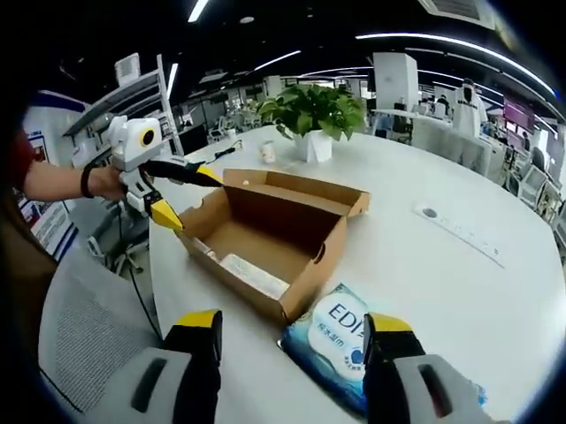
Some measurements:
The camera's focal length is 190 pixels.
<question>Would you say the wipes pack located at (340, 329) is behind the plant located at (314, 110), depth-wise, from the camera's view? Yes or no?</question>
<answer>no</answer>
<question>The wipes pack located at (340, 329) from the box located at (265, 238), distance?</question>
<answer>About 248 millimetres.</answer>
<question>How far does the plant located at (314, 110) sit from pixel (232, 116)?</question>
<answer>That's roughly 6070 millimetres.</answer>
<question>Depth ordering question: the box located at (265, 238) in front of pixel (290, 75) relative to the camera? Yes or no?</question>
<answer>yes</answer>
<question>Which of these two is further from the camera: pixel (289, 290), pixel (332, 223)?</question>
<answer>pixel (332, 223)</answer>
